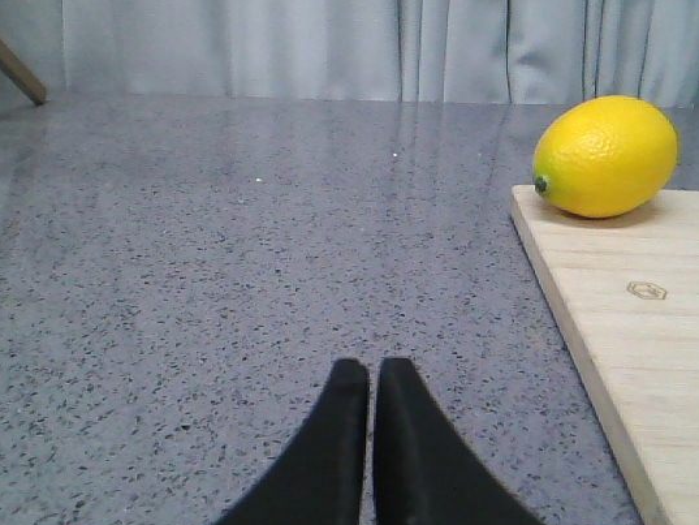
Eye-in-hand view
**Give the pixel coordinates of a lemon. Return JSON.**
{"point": [605, 156]}

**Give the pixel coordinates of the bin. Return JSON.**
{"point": null}

